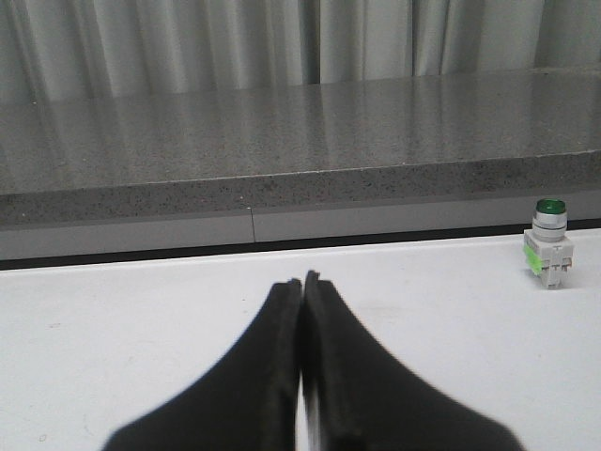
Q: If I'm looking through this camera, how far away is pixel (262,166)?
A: 53.3 centimeters
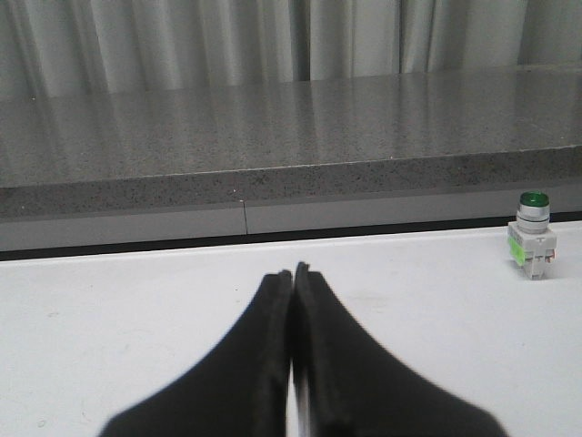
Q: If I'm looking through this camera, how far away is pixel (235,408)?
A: 6.2 centimeters
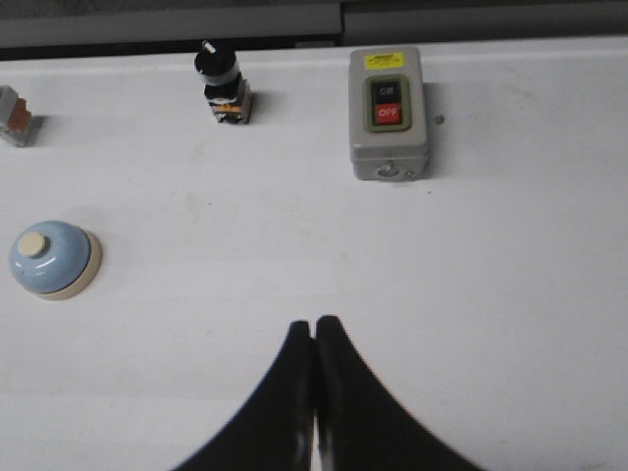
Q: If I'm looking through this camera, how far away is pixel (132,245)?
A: 39.7 centimeters
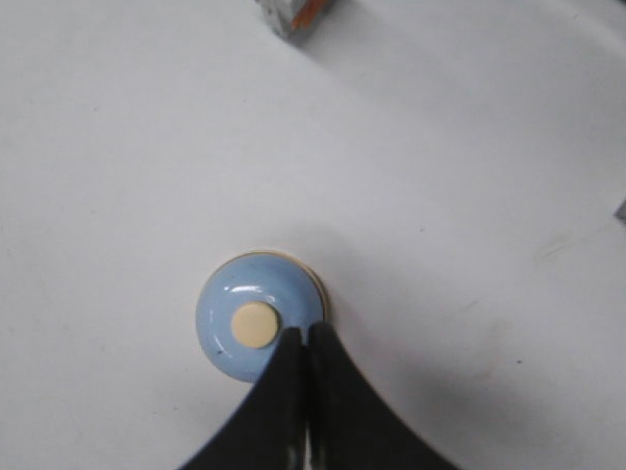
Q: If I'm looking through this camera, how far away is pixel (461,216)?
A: 26.1 centimeters
